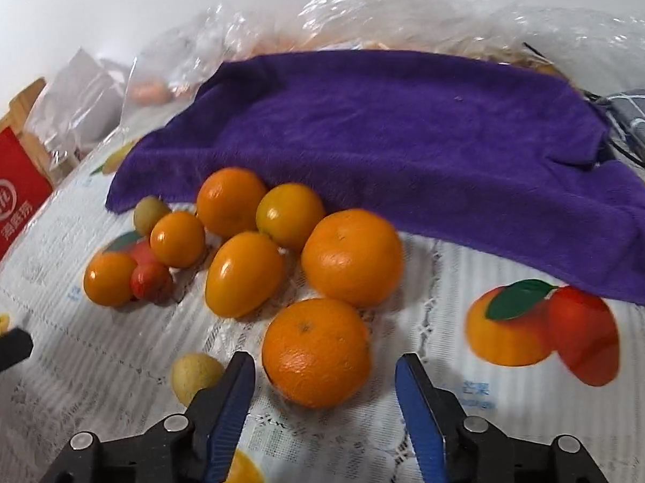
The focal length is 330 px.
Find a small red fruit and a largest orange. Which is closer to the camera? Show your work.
Small red fruit: pixel (151, 282), depth ≈ 15.5 cm
Largest orange: pixel (354, 250), depth ≈ 12.3 cm
Compare the depths: 12.3 < 15.5
Closer: largest orange
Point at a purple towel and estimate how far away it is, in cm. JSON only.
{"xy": [473, 153], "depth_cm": 19.5}
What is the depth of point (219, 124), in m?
0.26
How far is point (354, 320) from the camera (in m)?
0.11
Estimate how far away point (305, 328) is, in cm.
10.7
